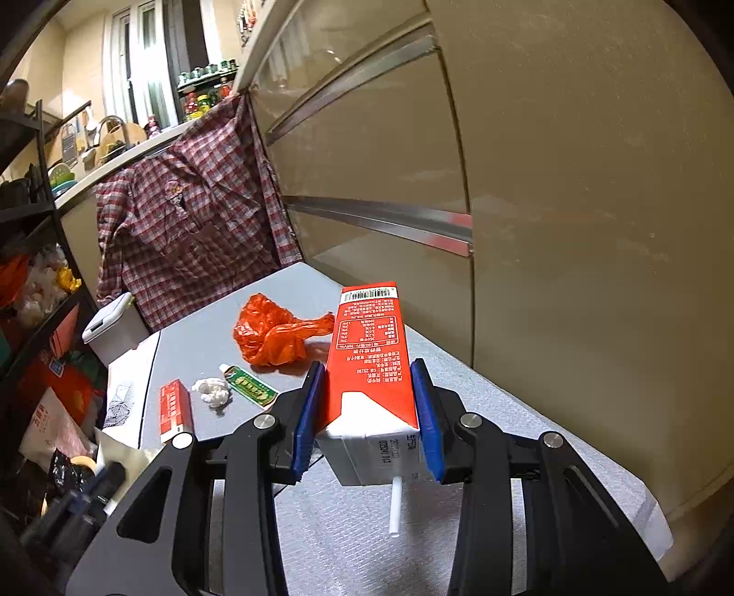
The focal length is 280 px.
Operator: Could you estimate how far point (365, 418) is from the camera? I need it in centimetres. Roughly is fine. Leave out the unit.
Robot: 9
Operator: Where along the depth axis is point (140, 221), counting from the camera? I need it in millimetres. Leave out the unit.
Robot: 733
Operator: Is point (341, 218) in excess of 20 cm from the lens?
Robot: Yes
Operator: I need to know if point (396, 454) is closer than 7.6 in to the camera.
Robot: Yes
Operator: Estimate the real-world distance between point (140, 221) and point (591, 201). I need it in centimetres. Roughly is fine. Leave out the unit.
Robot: 114
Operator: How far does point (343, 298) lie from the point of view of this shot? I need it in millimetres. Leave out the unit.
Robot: 176
